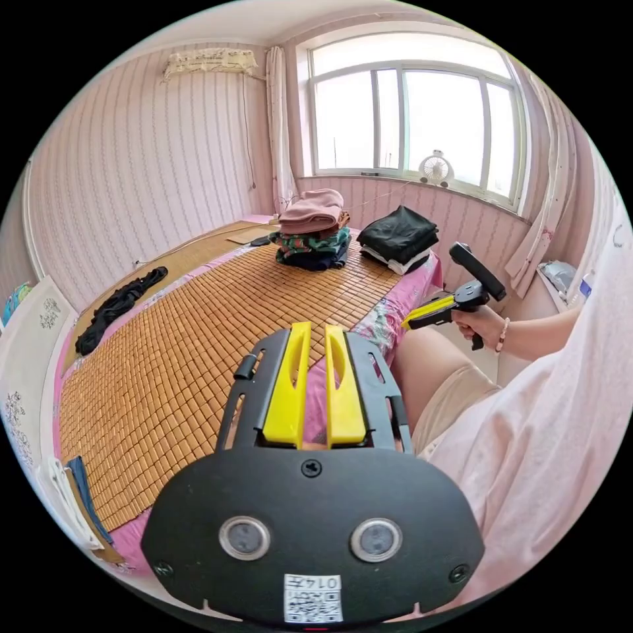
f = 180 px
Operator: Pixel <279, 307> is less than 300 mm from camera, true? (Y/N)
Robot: N.
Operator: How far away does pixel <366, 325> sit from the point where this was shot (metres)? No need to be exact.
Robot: Around 0.54 m.
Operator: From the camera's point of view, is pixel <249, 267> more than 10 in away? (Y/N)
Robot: Y.
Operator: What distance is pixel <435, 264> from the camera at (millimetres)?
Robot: 817 mm.
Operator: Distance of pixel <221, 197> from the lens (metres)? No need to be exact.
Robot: It's 1.53 m away.
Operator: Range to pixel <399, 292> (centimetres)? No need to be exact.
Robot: I'd say 65 cm.
